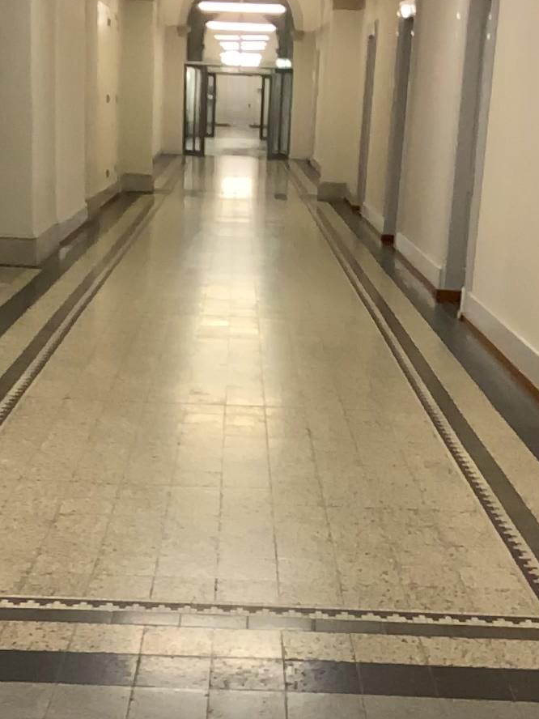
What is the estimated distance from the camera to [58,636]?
3673 millimetres

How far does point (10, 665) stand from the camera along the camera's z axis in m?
3.46

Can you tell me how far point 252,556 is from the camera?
14.4ft

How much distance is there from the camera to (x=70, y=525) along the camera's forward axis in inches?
181

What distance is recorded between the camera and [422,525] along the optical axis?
473 centimetres

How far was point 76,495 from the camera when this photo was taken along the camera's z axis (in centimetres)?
493
